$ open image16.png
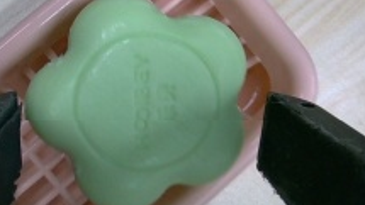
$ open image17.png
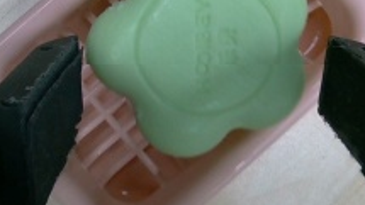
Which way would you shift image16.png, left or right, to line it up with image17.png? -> Right.
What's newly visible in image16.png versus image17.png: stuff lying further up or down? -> Up.
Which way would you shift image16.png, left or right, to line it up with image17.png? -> Right.
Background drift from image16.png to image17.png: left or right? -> Right.
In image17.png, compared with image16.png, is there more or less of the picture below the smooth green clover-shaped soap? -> More.
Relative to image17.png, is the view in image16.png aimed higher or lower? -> Higher.
